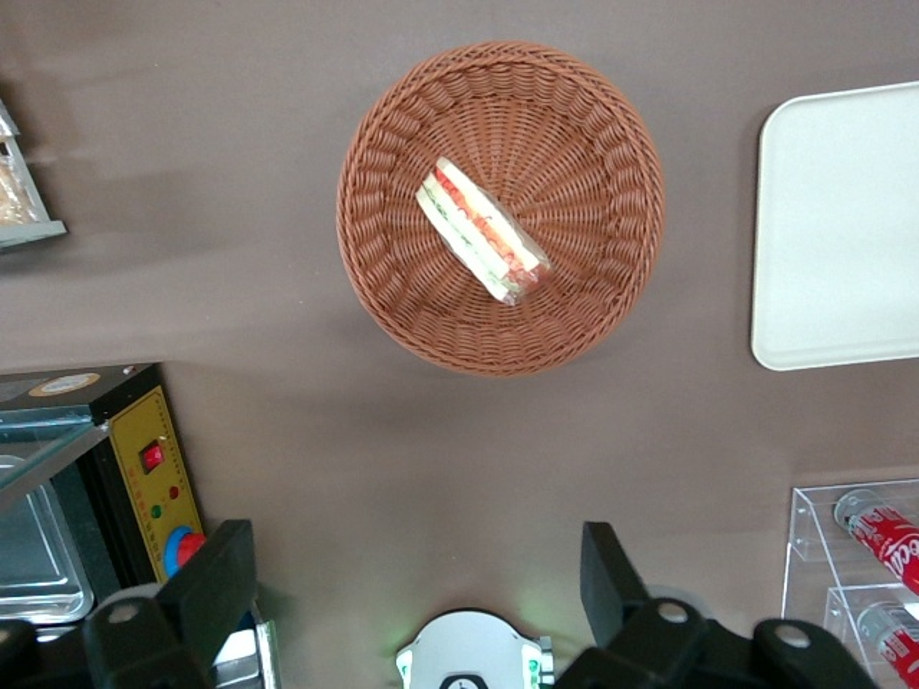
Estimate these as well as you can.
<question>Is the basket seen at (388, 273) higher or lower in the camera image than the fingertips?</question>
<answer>higher</answer>
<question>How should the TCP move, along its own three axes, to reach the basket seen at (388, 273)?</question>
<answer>left 5.9 centimeters, then up 6.4 centimeters, then forward 40.1 centimeters</answer>
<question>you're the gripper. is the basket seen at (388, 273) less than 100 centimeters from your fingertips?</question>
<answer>yes</answer>
